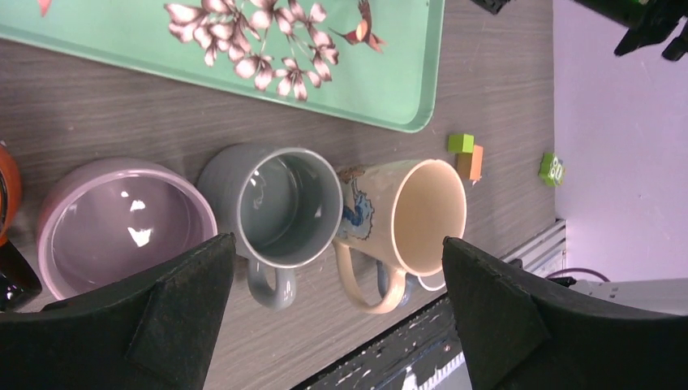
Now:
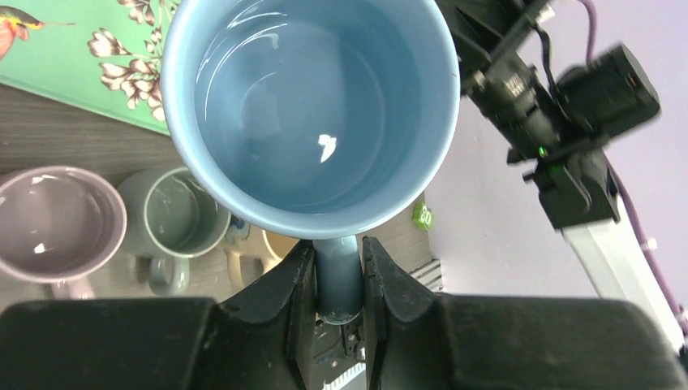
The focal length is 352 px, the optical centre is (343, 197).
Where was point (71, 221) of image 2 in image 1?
[156, 218]
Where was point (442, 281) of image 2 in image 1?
[566, 246]
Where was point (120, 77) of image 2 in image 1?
[191, 22]
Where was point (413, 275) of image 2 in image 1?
[534, 240]
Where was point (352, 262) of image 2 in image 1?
moved
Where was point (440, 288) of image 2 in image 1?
[563, 255]
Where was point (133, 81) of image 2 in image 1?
[208, 27]
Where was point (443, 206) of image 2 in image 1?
[579, 157]
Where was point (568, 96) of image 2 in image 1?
moved
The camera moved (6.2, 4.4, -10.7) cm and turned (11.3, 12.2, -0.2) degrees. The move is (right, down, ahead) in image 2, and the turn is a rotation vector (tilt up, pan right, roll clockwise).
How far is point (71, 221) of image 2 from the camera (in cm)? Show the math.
In image 1: (156, 218)
Lens distortion: small
Corrected for the turn = (156, 218) rotated by (-11.3, -12.2, 0.2) degrees = (36, 298)
Shift in y = 298 - 221 = 77 px
Pixels from centre = 298 - 197 = 101 px
Depth = (focal length * move down - pixels from centre * move ahead) / shift = (352 * 4.4 - 101 * (-10.7)) / 77 = (1548.8 - (-1080.7)) / 77 = 2629.5 / 77 = 34.1 cm
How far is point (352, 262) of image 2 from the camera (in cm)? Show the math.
In image 1: it moved, so can't triangulate
Estimated depth: about 11.7 cm
